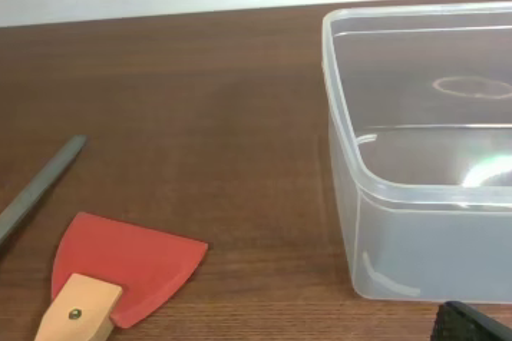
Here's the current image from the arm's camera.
- Suppose the image were accidentally flipped top-to-bottom. On which side of centre would the scraper then be, left or right? Answer in JSON.
- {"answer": "left"}
- Which way should the container at [502, 99] slide to reach the farther side edge of the photo, right or left? Answer in JSON.
- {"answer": "left"}
- For the scraper to come early in a sideways sweep across the picture, which side should the sweep start on, right or left? Answer in JSON.
- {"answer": "left"}
